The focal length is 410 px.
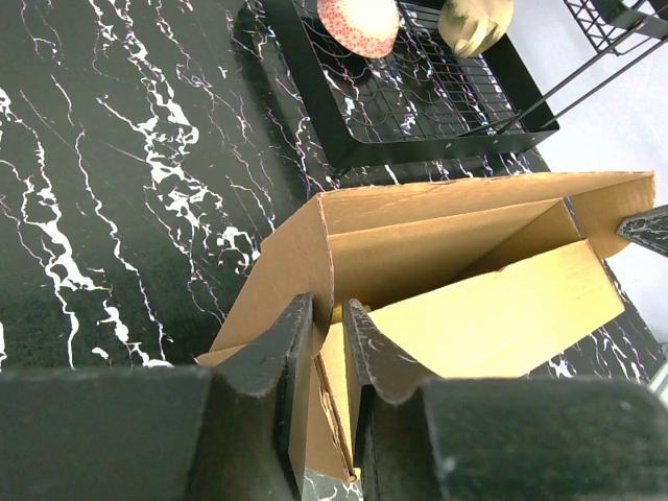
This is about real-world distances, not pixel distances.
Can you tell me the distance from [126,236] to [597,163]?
719 millimetres

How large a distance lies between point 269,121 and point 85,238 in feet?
0.735

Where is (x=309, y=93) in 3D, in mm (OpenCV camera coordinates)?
(-28, -175, 441)

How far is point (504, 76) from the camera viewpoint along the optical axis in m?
0.666

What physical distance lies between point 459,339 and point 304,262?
3.99 inches

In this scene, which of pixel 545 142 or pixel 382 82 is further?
pixel 545 142

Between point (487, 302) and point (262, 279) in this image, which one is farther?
point (487, 302)

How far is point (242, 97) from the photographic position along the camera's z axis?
44.1cm

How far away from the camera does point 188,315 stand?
32.9 centimetres

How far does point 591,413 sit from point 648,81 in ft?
2.513

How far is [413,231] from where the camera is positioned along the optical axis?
0.717 feet

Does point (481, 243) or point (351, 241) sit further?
point (481, 243)

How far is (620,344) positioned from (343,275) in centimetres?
55.9

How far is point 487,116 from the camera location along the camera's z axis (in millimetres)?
663

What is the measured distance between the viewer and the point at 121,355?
0.296 m

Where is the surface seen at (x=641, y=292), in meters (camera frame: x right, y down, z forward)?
(0.506, 0.064, 0.666)

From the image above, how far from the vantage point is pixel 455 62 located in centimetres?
68.3

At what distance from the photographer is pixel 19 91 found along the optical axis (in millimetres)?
334

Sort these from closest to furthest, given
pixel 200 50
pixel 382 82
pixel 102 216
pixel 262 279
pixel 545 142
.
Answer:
1. pixel 262 279
2. pixel 102 216
3. pixel 200 50
4. pixel 382 82
5. pixel 545 142

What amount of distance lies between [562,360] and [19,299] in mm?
575

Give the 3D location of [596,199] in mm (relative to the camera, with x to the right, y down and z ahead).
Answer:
(187, -39, 289)

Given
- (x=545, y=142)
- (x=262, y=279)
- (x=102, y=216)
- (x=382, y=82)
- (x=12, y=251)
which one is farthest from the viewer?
(x=545, y=142)

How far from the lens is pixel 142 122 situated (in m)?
0.375
